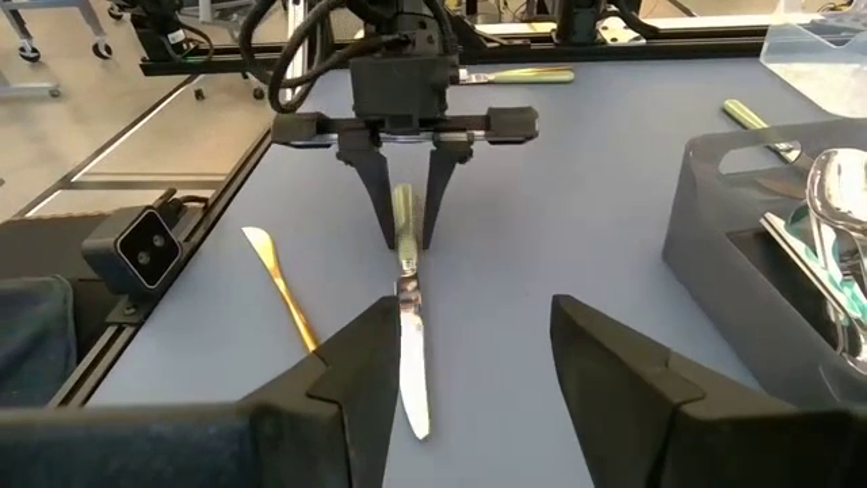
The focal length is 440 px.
(1) depth of the shiny gold-toned knife at pixel (260, 239)
Report lengths in cm. Say it as you would aloud.
Solution: thirty-five centimetres
(2) How much do the fingers need to go left or right to get in line with the shiny gold-toned knife at pixel (260, 239) in cm? Say it as you would aloud.
Solution: left fifteen centimetres
